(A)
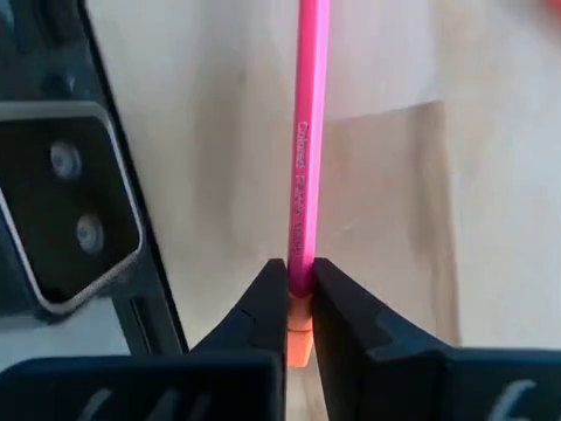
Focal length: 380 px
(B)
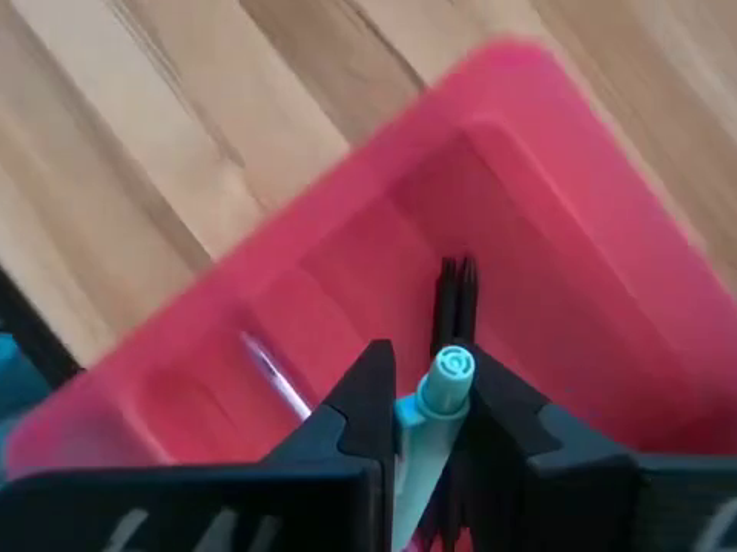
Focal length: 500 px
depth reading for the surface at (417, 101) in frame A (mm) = 110
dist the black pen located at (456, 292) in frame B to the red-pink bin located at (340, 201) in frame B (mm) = 69
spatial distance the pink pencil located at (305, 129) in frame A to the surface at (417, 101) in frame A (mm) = 38
